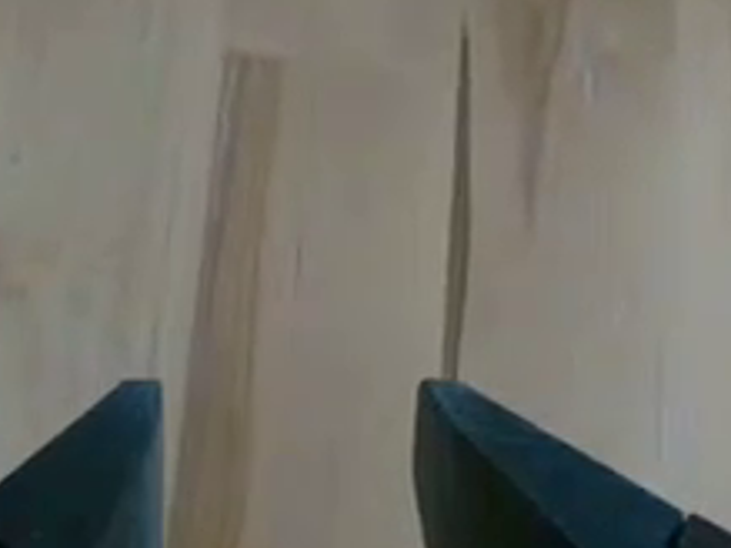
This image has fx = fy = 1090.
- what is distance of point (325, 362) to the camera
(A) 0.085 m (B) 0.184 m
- B
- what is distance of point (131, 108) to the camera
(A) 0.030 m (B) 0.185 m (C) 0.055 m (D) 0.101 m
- B
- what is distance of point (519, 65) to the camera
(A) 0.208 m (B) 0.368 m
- A
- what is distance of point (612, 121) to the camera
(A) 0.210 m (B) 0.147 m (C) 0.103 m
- A
